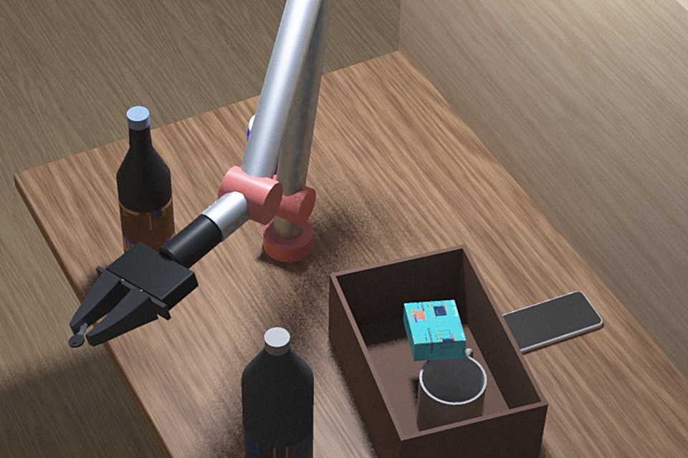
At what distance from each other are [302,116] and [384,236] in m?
0.277

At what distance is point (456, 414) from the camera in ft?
7.084

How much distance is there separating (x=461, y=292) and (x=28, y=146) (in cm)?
145.8

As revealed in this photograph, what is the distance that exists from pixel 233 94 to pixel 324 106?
38.69 inches

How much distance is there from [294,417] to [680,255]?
1.945ft

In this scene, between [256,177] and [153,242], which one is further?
[153,242]

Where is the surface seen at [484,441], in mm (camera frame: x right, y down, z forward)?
(182, 275, 2128)

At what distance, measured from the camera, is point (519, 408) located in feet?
6.917

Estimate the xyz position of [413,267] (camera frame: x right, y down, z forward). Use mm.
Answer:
(98, 54, 2304)

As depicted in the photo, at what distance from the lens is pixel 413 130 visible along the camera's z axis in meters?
2.660

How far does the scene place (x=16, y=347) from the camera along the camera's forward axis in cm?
312.1

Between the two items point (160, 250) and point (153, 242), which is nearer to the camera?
point (160, 250)

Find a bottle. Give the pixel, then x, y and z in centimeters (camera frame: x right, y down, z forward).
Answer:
[277,401], at (-7.9, 20.5, 195.4)

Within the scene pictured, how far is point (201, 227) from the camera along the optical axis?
6.567 feet

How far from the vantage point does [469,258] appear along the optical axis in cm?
229.3

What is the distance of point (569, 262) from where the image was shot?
245.9cm

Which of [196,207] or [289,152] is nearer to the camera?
[289,152]

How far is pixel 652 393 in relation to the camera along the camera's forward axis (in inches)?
89.92
